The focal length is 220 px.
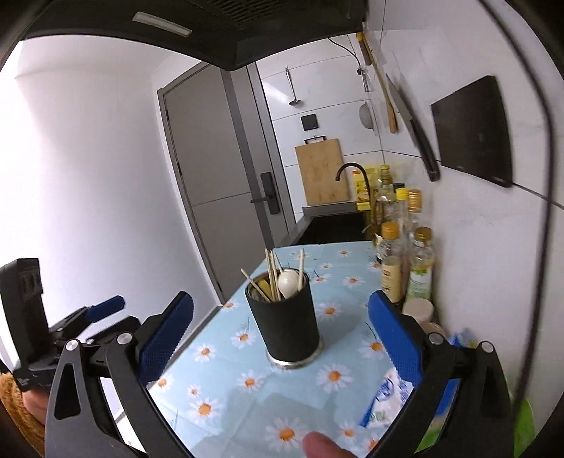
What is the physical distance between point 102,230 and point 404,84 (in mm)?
1629

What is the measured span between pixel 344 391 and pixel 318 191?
1.099m

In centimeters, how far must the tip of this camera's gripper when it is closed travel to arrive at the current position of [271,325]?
22.1

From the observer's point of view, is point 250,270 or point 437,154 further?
point 250,270

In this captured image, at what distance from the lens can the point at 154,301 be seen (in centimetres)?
139.6

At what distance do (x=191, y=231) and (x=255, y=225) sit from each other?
24.95 inches

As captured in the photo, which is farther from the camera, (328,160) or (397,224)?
(328,160)

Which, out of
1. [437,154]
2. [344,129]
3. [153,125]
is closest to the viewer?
[437,154]

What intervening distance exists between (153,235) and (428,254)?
5.510 ft

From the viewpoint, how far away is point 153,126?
4.663 feet

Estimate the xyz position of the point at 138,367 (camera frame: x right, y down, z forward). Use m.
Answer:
(-0.053, 0.050, 0.057)

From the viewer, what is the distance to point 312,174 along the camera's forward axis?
3.983 ft

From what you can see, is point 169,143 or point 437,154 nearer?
point 437,154

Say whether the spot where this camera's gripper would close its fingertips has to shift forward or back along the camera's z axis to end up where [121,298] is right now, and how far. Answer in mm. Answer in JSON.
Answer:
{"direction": "forward", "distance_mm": 75}

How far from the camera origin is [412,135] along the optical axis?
1.130 ft

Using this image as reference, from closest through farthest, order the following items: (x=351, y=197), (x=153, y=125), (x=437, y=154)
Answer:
1. (x=437, y=154)
2. (x=351, y=197)
3. (x=153, y=125)

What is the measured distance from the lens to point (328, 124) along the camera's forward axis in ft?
3.553

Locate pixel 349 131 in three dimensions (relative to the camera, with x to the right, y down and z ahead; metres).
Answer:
(0.383, -0.561, 1.059)

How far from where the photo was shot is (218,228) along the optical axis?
166.1 centimetres

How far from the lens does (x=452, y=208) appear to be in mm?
233

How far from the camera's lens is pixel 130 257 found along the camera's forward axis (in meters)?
1.262

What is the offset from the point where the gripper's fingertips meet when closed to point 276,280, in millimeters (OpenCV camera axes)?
(-7, 49, 256)

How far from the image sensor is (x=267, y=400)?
284 mm

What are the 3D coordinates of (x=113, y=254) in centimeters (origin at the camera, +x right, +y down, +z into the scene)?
(-111.6, 14.4, 113.6)

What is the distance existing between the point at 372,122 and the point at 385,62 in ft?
1.771

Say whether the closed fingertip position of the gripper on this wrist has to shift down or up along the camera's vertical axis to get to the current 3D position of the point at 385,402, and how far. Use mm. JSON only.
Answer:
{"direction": "down", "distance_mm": 199}

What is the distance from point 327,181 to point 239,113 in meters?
0.720
